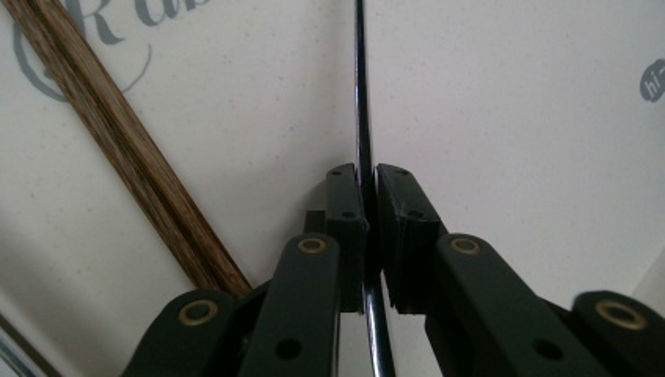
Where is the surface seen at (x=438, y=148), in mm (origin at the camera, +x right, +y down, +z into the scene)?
(39, -15, 127)

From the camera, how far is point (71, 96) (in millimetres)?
83

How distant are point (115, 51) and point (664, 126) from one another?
25.5 cm

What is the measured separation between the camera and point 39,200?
0.081 metres

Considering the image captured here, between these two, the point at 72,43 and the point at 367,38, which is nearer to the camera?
the point at 72,43

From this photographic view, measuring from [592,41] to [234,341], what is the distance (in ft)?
0.660

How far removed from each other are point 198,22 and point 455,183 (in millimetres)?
102

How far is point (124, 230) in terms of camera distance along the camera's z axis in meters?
0.087

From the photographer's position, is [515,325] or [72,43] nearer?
[515,325]

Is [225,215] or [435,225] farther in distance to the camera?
[225,215]

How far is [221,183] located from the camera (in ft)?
0.318

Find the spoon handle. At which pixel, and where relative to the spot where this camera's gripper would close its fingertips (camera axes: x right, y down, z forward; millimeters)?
[118,134], offset (-63, -15, -27)

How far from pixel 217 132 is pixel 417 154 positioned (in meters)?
0.069

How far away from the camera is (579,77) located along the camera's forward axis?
15.9 centimetres

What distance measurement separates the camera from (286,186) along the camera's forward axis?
104 mm

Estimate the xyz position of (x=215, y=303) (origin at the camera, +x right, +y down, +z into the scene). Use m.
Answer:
(-0.021, 0.020, 0.060)

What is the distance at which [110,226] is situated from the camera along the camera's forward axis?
0.086 m

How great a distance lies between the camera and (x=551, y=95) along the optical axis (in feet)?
0.496
